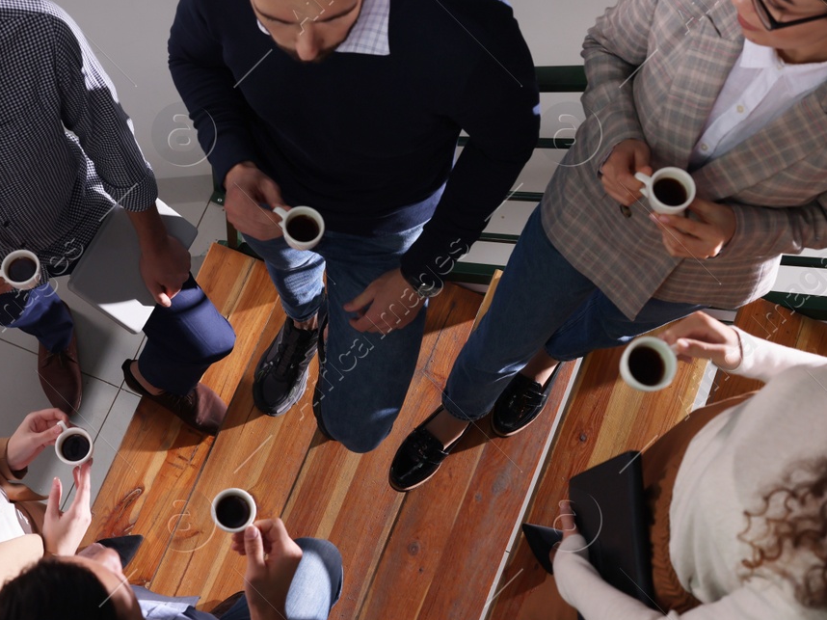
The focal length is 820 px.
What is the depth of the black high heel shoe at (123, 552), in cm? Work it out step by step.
Edge pixels: (96, 542), (143, 542)
Real size across the line of sight ≈ 13.6 cm
Size in the image = 143 − 96 = 47 px
Distance = focal length × real size / size in the image = 820 × 13.6 / 47 = 237.3 cm
